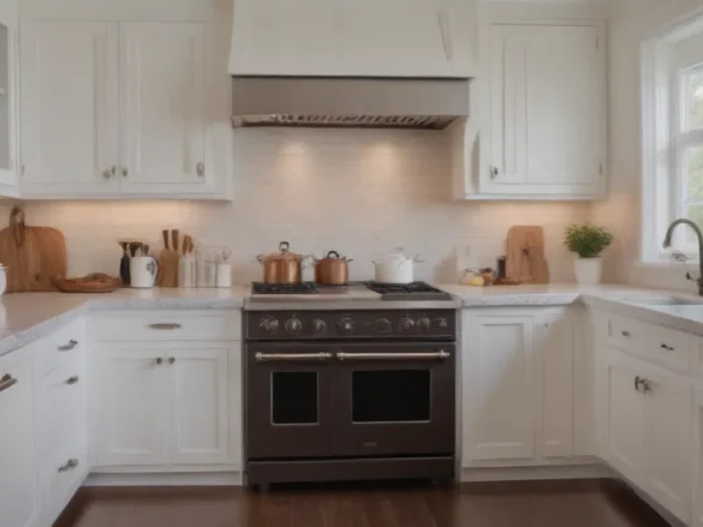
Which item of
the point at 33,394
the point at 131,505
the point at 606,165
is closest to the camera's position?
the point at 33,394

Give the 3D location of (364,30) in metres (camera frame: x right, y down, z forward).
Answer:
(0.06, -1.13, 3.76)

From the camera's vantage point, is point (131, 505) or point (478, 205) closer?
point (131, 505)

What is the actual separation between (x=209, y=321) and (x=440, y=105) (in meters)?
1.48

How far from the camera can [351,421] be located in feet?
11.6

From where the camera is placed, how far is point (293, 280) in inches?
156

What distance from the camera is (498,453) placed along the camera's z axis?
142 inches

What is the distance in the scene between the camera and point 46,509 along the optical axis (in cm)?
280

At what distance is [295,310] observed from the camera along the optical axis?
138 inches

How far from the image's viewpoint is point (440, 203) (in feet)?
14.1

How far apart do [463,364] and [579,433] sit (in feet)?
2.16

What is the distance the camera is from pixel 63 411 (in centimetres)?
307

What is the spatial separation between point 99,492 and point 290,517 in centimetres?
93

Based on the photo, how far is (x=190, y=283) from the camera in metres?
4.05

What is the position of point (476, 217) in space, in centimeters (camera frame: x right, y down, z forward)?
(70, -25, 433)

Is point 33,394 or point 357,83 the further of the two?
point 357,83

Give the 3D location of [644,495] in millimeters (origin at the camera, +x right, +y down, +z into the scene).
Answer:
(1277, 1010, 3363)

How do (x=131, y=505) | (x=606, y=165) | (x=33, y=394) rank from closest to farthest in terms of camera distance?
(x=33, y=394) → (x=131, y=505) → (x=606, y=165)

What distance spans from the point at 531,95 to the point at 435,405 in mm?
1667

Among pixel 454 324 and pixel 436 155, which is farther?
pixel 436 155

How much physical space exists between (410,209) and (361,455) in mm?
1414

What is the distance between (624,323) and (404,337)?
96cm

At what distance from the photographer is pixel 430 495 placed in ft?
11.5
